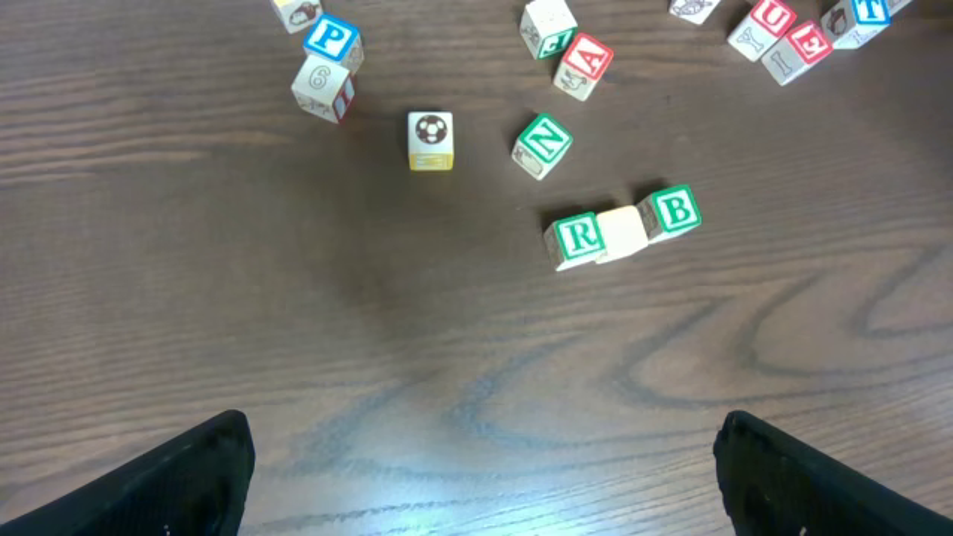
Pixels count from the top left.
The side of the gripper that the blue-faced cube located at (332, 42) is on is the left.
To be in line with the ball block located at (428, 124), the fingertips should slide 35 mm to the left.
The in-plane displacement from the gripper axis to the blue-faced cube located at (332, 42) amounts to 101 mm to the left and 66 mm up.
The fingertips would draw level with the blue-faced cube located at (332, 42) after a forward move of 293 mm.
